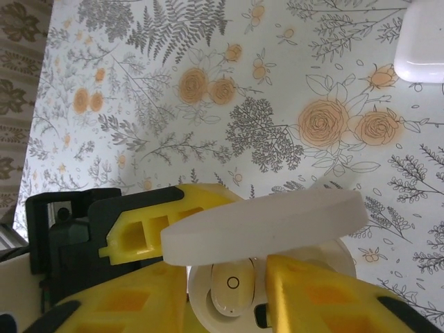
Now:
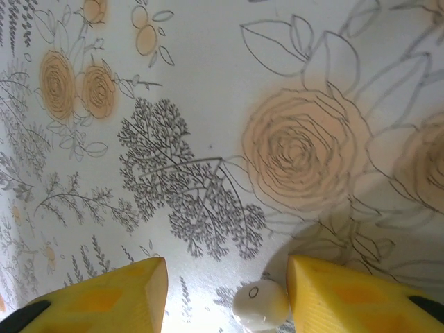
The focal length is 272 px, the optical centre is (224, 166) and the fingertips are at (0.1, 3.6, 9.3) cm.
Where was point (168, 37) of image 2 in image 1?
[271, 73]
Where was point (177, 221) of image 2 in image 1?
[256, 155]
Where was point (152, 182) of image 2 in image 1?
[246, 136]
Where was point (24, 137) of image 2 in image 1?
[152, 111]
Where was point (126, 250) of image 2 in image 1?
[217, 174]
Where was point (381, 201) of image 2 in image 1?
[350, 141]
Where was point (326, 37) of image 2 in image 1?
[337, 84]
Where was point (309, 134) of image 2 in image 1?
[326, 116]
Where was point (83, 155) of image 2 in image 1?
[201, 122]
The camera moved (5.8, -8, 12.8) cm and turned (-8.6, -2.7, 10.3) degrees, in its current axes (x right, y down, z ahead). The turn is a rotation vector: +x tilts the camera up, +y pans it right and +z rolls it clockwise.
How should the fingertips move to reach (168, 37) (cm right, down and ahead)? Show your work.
Match in image 1: (271, 73)
Lens distortion: small
Without the rotation = (271, 73) rotated by (8.6, 2.7, -10.3) degrees = (265, 15)
Shift in x = 265 − 168 = 97 px
Pixels from centre = 265 − 224 = 41 px
Depth = (focal length × move right − pixels from centre × move ahead) / shift = (272 × 5.8 − 41 × 12.8) / 97 = (1577.6 − 524.8) / 97 = 1052.8 / 97 = 10.9 cm
Right of the camera = (x − centre x) × depth / focal length = (168 − 224) × 10.9 / 272 = -2.2 cm
Down from the camera = (y − centre y) × depth / focal length = (37 − 166) × 10.9 / 272 = -5.2 cm
Offset = (right, down, depth) − fingertips = (-2.2, -5.2, 10.9) − (0.1, 3.6, 9.3) = (-2.3, -8.8, 1.6) cm
Would closing now pinch that exact spot? no
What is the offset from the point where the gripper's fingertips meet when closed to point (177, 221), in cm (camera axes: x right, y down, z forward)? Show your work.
Match in image 1: (256, 155)
Lens distortion: small
Without the rotation = (256, 155) rotated by (8.6, 2.7, -10.3) degrees = (263, 107)
Shift in y = 107 − 221 = -114 px
Pixels from centre = 107 − 166 = -59 px
Depth = (focal length × move down − pixels from centre × move ahead) / shift = (272 × (-8) − (-59) × 12.8) / (-114) = (-2176 − (-755.2)) / (-114) = -1420.8 / (-114) = 12.5 cm
Right of the camera = (x − centre x) × depth / focal length = (177 − 224) × 12.5 / 272 = -2.2 cm
Down from the camera = (y − centre y) × depth / focal length = (221 − 166) × 12.5 / 272 = 2.5 cm
Offset = (right, down, depth) − fingertips = (-2.2, 2.5, 12.5) − (0.1, 3.6, 9.3) = (-2.3, -1.1, 3.2) cm
Would closing now pinch that exact spot? no
